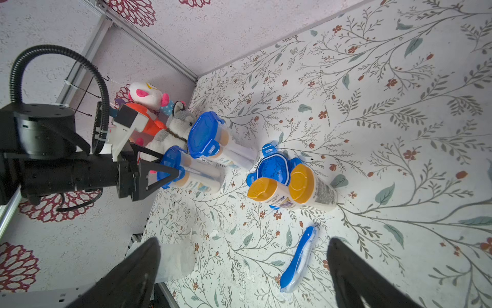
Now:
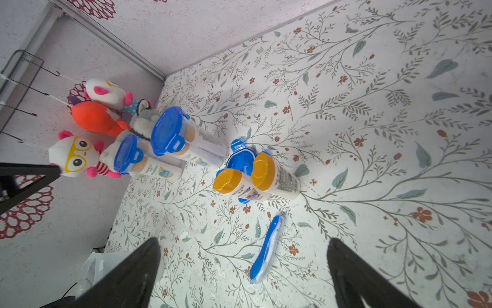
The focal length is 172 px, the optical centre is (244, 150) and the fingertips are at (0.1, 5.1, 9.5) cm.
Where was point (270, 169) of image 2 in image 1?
[309, 182]
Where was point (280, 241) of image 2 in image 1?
[314, 253]
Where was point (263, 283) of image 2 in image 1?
[294, 294]
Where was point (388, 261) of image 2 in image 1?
[445, 294]
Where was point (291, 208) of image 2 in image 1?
[327, 220]
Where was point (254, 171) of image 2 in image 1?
[291, 183]
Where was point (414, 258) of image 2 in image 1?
[480, 296]
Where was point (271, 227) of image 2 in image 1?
[304, 238]
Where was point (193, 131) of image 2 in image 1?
[227, 136]
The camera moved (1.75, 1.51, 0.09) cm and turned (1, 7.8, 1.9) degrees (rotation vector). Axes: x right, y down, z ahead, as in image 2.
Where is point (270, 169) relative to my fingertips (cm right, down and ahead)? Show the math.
Same point in image 1: (309, 182)
Lens distortion: small
Without the rotation = (309, 182) rotated by (-1, -7.8, -1.9) degrees = (285, 182)
Parallax in x = 285 - 270 = 15 px
Pixels from centre = 285 - 244 = 41 px
Depth = (focal length · move right - pixels from centre · move ahead) / parallax = (172 · 1.75 - 41 · 0.09) / 15 = (301 - 3.69) / 15 = 297.31 / 15 = 19.8 cm
Right of the camera ≈ 3.1 cm
Down from the camera ≈ 2.0 cm
Offset = (right, down, depth) - fingertips = (3.1, 2.0, 19.8) - (0.1, 5.1, 9.5) = (3.0, -3.1, 10.3) cm
Is that point where the fingertips would close? no
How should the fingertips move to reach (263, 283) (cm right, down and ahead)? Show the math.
Same point in image 1: (294, 294)
Lens distortion: small, but non-square pixels can throw off triangulation
Depth by eye ≈ 27.9 cm
Right of the camera ≈ 3.2 cm
Down from the camera ≈ 20.1 cm
Offset = (right, down, depth) - fingertips = (3.2, 20.1, 27.9) - (0.1, 5.1, 9.5) = (3.1, 15.0, 18.4) cm
Is that point where the fingertips would close? no
